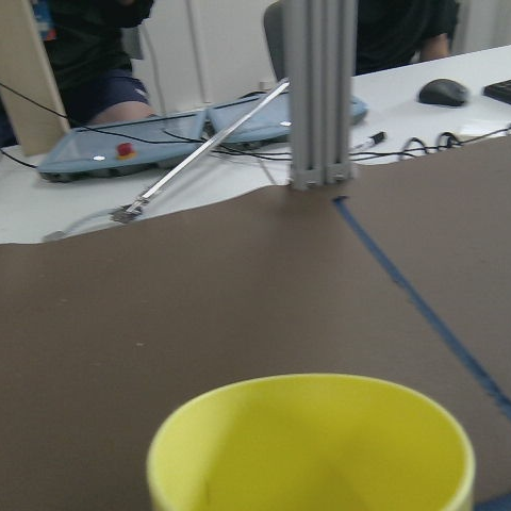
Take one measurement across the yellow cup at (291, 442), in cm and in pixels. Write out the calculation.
Real size: about 7.2 cm
Edge pixels: (152, 442), (468, 442)
Apparent size = 468 - 152 = 316 px
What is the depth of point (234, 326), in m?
0.393
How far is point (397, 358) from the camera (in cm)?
34.7
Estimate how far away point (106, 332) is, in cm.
40.4
